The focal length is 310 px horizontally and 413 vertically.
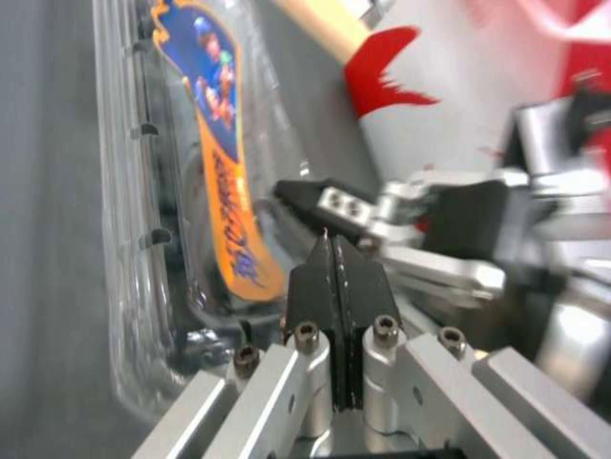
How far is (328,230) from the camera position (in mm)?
157

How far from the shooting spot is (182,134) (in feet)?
0.568

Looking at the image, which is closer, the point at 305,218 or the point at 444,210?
the point at 444,210

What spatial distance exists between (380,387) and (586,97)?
12.9 centimetres

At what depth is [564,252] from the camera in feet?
0.365

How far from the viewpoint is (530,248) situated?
113mm

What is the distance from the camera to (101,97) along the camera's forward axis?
15.0 centimetres

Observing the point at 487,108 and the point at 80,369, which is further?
the point at 487,108

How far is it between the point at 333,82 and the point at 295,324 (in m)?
0.325

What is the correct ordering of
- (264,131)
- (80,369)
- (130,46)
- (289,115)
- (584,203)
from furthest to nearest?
1. (289,115)
2. (264,131)
3. (130,46)
4. (584,203)
5. (80,369)

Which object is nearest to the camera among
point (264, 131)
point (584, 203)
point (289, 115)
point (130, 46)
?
point (584, 203)

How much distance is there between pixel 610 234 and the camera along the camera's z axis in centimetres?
11.3

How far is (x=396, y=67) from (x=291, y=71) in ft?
0.415

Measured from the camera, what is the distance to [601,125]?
12.5 cm

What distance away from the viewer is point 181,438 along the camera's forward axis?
6.5 cm

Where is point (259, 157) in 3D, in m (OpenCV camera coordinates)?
(-0.032, -0.039, 0.220)

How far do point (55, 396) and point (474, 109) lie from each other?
12.70 inches

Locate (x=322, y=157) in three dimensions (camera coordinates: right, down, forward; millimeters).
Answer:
(16, -50, 279)

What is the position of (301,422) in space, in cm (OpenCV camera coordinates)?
(-0.1, 3.9, 8.5)

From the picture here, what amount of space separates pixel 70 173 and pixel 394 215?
5.40 inches

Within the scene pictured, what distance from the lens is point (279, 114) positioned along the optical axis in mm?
260

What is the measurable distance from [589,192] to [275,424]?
14.3 cm

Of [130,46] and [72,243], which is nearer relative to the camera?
[72,243]
